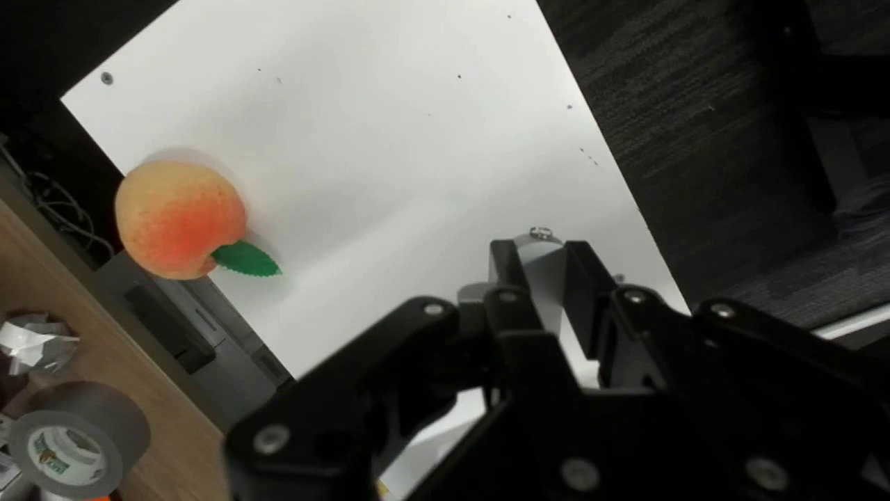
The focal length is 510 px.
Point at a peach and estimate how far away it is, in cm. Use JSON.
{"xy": [181, 219], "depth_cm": 29.9}
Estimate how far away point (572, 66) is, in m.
1.09
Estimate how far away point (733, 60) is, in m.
1.04
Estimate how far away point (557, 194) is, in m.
0.34
